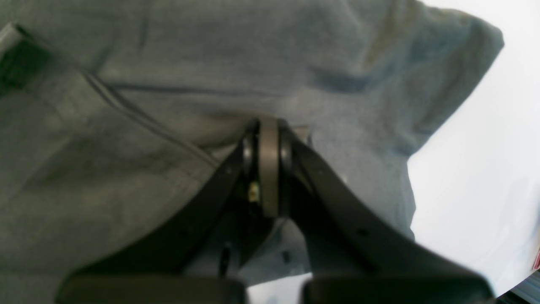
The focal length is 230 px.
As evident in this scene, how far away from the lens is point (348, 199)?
0.229ft

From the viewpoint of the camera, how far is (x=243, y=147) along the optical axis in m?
0.096

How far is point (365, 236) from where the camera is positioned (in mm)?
57

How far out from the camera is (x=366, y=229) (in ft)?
0.194

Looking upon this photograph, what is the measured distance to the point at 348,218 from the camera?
0.204ft

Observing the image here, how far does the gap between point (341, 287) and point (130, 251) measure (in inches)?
1.80

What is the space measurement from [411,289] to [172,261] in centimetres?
4.6

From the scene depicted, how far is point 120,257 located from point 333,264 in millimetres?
55

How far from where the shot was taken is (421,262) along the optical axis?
0.165ft

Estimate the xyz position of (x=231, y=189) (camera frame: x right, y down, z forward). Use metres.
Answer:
(-0.013, 0.012, 0.076)

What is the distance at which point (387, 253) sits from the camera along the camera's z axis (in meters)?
0.052

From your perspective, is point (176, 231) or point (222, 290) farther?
point (176, 231)

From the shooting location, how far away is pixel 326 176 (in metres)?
0.080

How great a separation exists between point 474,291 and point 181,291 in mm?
49

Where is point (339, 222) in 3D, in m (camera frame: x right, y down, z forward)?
(0.018, 0.019, 0.061)

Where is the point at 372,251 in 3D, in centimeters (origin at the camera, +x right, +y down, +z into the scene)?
(2.3, 2.3, 5.3)

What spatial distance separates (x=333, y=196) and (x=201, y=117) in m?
0.089

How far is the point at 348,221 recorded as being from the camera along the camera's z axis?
6.1cm

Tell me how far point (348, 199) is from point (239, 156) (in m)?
0.044
